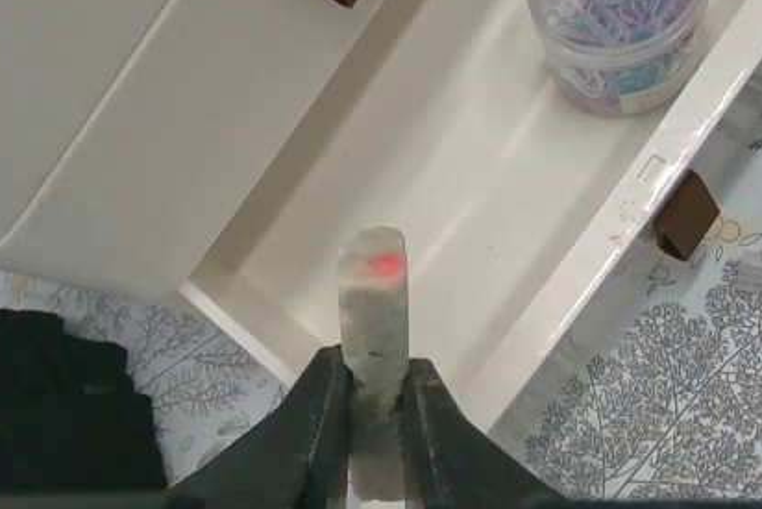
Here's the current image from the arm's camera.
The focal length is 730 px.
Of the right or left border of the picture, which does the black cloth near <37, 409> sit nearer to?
left
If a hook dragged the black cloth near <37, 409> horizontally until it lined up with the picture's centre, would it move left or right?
right
